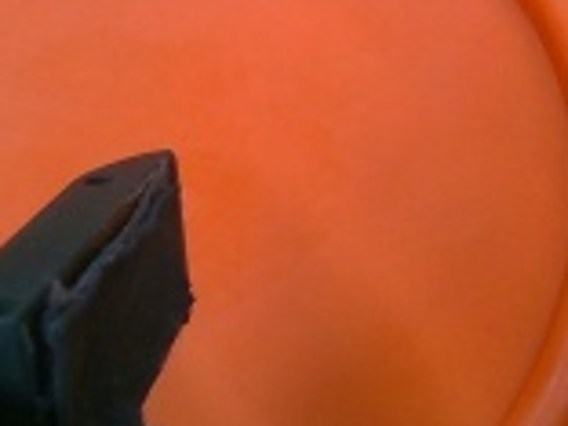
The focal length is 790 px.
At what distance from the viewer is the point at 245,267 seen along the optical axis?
122 mm

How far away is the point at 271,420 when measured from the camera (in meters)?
0.107

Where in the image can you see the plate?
(249, 41)

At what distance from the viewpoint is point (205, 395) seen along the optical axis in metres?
0.112

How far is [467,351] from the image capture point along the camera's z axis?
0.336 ft
